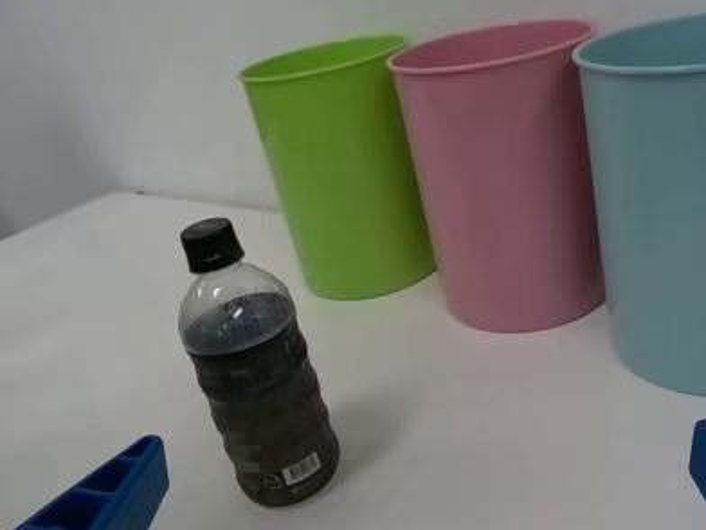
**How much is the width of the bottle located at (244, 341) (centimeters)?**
~6.5 centimeters

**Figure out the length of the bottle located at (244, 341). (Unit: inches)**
~7.3 inches

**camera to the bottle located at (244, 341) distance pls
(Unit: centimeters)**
~40.1 centimeters

